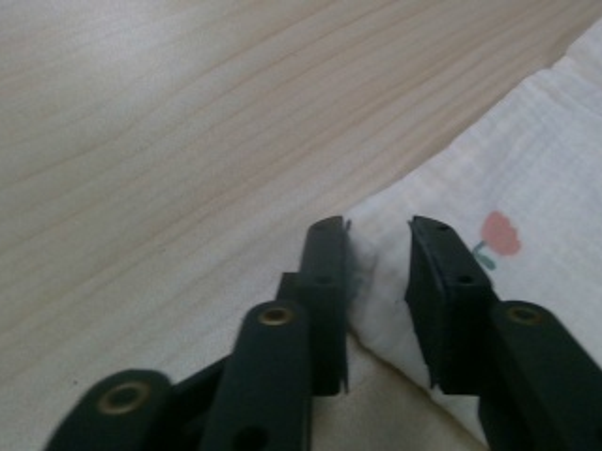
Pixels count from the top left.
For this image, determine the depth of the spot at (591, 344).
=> Around 107 mm.
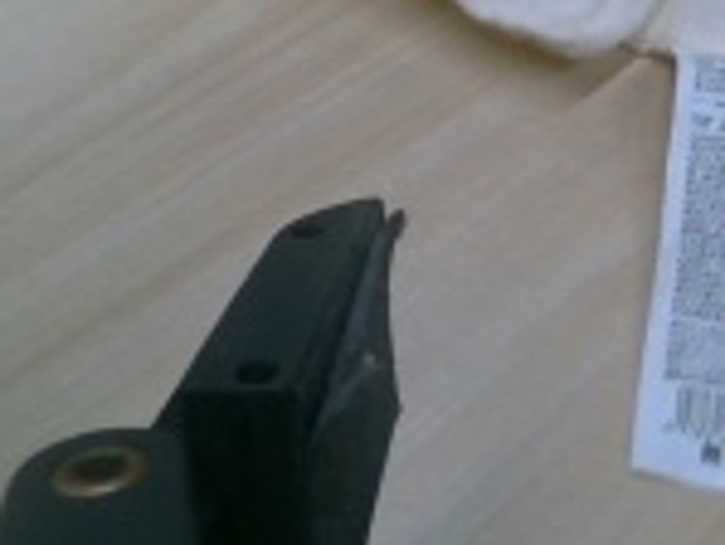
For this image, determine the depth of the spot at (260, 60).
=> Around 198 mm.
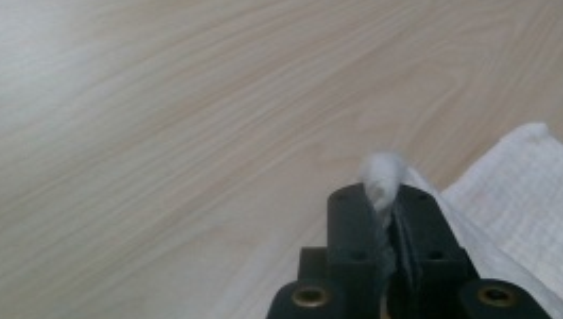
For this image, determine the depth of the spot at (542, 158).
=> Around 283 mm.
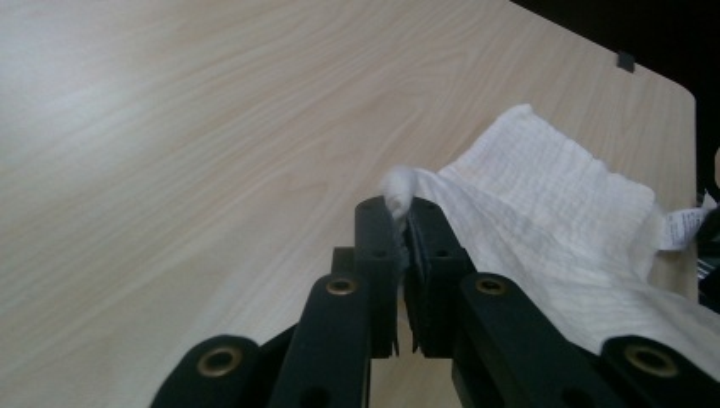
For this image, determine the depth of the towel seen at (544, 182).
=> Around 267 mm.
